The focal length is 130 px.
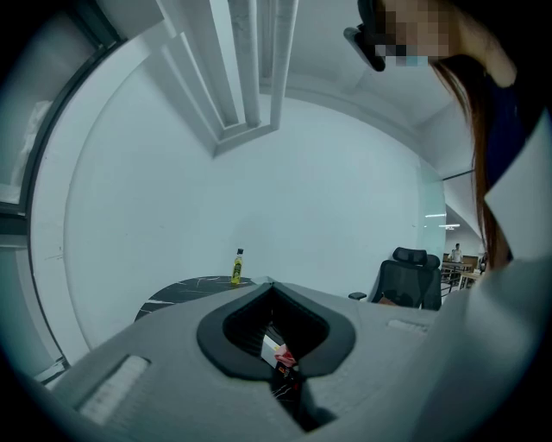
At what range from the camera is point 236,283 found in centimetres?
72.2

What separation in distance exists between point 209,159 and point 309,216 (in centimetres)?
102.2

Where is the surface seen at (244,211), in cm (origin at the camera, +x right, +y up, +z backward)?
(-24.3, 7.2, -106.8)

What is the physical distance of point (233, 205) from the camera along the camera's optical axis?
1.069m

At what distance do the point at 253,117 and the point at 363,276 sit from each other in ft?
6.032

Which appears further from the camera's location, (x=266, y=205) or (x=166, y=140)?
(x=266, y=205)

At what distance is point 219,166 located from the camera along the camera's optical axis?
1.093 m

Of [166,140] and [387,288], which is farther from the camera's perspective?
[387,288]

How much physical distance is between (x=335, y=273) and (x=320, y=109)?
5.761 ft

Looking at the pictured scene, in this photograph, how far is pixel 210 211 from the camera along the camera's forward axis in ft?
3.477

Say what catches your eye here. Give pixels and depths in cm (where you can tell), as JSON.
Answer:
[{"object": "small yellow bottle", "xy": [237, 265], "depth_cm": 73.1}, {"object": "dark marbled table", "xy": [186, 293], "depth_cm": 47.7}, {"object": "black office chair", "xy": [407, 281]}, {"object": "white wall", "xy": [328, 189], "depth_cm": 110.1}]

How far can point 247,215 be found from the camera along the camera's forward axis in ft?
3.496

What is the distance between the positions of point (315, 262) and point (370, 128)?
1.735 meters

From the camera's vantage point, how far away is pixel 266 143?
112.1 centimetres

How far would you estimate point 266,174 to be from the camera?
3.594 feet

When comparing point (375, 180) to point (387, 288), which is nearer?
point (387, 288)

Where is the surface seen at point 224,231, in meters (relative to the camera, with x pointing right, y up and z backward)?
(-0.410, -0.101, -1.051)

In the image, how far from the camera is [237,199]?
1.073 metres
